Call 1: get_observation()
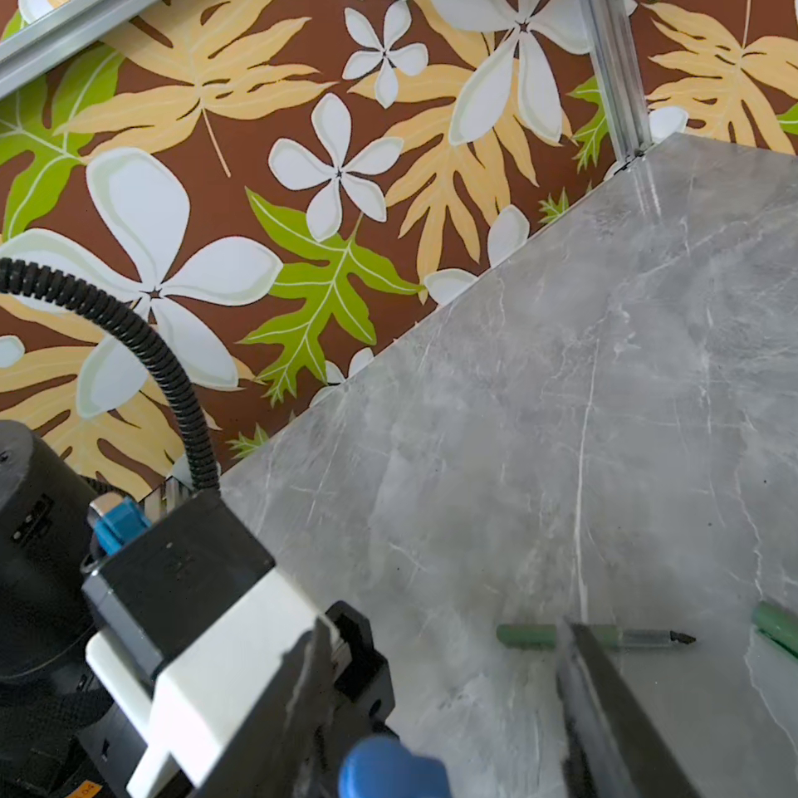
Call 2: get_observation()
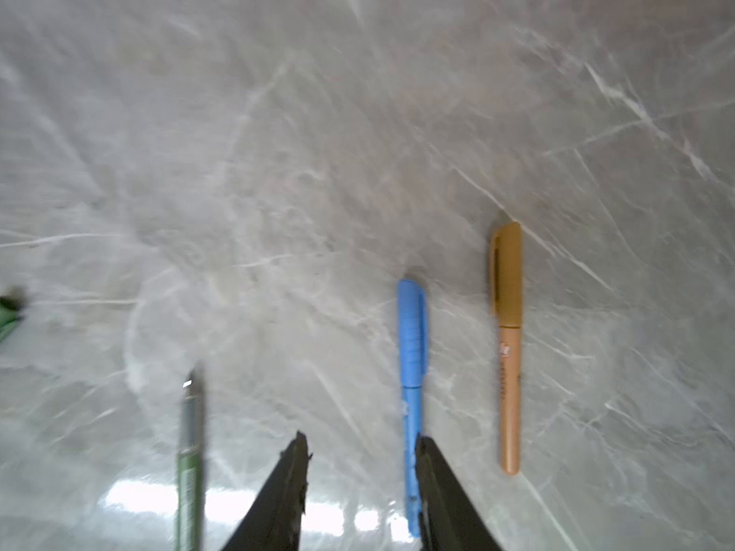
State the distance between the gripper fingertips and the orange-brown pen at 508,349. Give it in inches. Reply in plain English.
Straight-line range from the fingertips to the orange-brown pen at 508,349: 4.9 in.
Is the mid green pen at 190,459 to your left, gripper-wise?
Yes.
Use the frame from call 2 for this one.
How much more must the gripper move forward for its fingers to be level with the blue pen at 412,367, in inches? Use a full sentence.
Along the tool axis, the blue pen at 412,367 sits beyond the tool tip by 3.0 in.
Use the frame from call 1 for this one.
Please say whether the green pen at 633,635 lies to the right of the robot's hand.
Yes.
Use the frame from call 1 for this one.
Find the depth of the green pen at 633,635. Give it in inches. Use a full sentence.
Relative to the camera, the green pen at 633,635 sits at a depth of 13.4 in.
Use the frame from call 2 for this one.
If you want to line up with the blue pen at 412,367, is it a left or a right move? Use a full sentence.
To reach the blue pen at 412,367, the hand has to go right.
